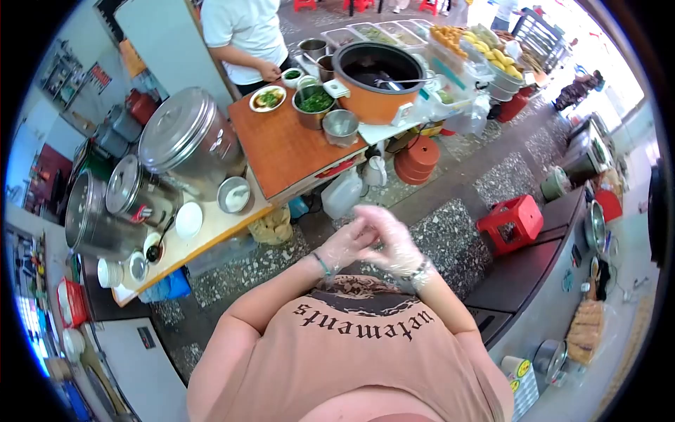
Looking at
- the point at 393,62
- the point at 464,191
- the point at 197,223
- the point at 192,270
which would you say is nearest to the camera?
the point at 393,62

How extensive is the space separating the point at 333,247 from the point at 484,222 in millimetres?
1648

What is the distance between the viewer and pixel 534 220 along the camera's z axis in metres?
1.044

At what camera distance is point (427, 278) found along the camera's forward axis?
0.334 meters

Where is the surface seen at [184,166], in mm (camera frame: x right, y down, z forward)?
(-690, -219, 785)

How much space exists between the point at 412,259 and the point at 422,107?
2.461 feet

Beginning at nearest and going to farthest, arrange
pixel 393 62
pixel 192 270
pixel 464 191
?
pixel 393 62, pixel 192 270, pixel 464 191

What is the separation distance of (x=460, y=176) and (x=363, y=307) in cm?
175.8

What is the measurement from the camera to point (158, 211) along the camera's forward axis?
0.811 m

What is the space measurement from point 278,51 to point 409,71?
701 mm

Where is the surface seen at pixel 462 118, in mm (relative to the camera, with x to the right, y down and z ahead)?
(695, -536, 967)

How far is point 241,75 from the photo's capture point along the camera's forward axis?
91.5 centimetres

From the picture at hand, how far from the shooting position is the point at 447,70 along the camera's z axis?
0.830 m

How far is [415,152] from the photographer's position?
1.333 m

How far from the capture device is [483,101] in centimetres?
86.8

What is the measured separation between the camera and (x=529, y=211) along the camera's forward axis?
3.544 feet

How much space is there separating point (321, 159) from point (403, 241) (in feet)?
1.902

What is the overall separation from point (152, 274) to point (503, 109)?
10.833ft

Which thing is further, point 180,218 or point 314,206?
point 314,206

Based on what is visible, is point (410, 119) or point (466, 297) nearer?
point (410, 119)

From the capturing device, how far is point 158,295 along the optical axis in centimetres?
114.9

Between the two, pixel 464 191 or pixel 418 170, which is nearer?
pixel 418 170

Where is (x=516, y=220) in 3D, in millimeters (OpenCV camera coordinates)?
(1339, 45, 1200)
